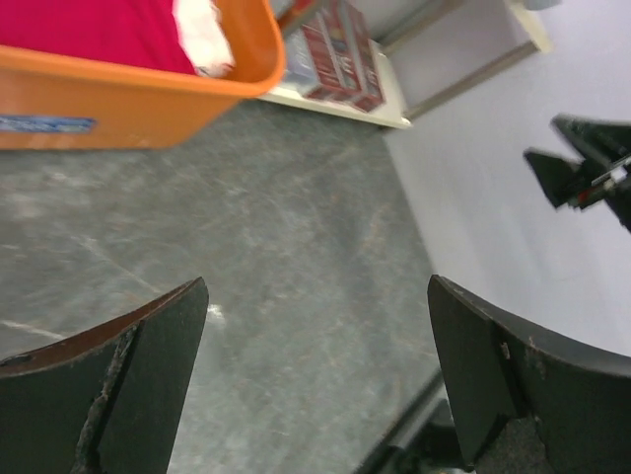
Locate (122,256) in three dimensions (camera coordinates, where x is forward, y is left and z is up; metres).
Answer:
(0.375, 0.194, -0.017)

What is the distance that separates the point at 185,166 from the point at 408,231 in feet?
1.670

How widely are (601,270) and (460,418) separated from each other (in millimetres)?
767

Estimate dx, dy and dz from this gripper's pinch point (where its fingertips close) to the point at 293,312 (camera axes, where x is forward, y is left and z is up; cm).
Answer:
(36.8, 3.6, -8.0)

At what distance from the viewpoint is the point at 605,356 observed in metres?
0.073

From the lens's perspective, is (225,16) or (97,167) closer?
(97,167)

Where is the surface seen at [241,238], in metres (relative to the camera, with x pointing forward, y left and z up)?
(0.488, 0.101, 0.000)

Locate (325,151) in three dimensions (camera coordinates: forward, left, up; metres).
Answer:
(0.687, -0.008, 0.154)

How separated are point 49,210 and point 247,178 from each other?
242mm

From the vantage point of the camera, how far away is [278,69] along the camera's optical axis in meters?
0.366

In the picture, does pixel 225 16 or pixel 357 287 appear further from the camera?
pixel 357 287

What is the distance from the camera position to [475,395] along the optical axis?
10.3cm

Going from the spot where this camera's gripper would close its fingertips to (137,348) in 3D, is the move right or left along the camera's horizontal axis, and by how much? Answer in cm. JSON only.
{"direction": "left", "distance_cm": 4.3}

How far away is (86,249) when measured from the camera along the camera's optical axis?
0.353m

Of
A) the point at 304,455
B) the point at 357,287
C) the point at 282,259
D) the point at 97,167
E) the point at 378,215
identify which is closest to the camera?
the point at 97,167

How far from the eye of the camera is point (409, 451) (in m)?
0.599

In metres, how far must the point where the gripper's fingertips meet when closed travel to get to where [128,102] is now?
0.234

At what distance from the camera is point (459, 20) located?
0.767 meters

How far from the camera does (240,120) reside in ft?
1.804

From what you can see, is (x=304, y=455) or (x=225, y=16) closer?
(x=225, y=16)

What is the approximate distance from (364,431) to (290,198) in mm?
351

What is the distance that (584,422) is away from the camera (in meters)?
0.061

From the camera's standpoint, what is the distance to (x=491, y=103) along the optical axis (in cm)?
75.7

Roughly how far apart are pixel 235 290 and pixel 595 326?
27.45 inches

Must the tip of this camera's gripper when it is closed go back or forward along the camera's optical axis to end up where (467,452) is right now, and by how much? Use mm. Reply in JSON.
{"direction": "back", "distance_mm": 39}

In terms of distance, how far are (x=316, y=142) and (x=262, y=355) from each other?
37.9 cm

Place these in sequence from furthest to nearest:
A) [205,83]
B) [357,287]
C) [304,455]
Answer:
[357,287]
[304,455]
[205,83]
